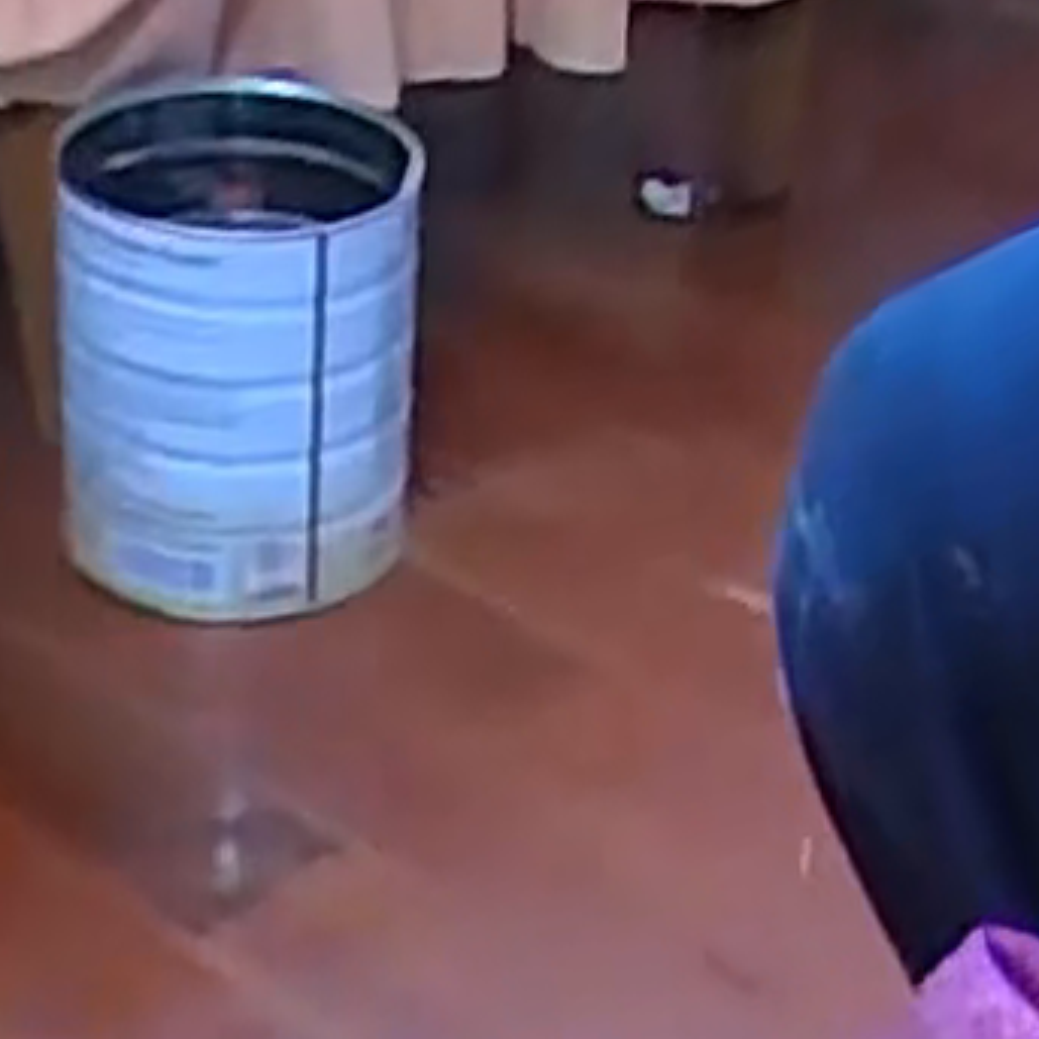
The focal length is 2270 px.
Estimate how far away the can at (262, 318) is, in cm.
96.3
